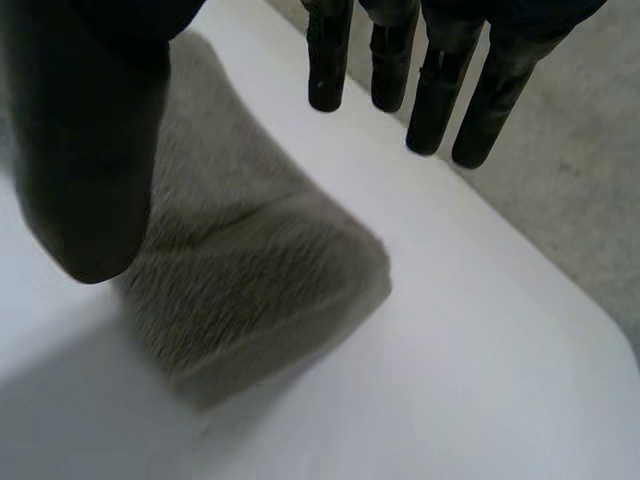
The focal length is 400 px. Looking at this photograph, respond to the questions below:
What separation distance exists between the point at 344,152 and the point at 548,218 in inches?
13.85

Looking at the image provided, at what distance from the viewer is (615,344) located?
20.62 inches

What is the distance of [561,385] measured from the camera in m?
0.374

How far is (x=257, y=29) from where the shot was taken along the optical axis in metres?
0.532

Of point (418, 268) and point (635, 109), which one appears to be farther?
point (635, 109)

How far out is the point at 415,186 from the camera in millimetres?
476

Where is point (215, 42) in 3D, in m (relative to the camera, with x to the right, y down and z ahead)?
(-0.109, -0.210, 0.423)

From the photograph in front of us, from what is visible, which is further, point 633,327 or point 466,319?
point 633,327

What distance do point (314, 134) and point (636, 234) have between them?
466 mm

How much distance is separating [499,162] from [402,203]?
24.9cm

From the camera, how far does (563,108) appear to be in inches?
20.53

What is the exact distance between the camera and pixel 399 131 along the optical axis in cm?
58.0

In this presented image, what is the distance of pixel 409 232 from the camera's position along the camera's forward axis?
39.0 cm

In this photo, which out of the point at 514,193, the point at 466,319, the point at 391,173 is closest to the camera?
the point at 466,319

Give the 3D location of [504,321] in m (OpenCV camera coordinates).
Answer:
(0.186, 0.084, 0.388)

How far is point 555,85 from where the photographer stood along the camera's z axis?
0.516m

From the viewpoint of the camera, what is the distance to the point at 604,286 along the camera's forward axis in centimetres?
57.4

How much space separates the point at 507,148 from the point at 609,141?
0.398ft

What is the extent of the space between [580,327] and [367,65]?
47.6cm

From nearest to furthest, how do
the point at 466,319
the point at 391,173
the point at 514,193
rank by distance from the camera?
1. the point at 466,319
2. the point at 391,173
3. the point at 514,193

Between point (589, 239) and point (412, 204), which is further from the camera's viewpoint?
point (589, 239)

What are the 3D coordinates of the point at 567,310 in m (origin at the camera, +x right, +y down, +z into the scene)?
(0.322, 0.095, 0.502)

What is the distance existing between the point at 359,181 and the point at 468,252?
0.152 m
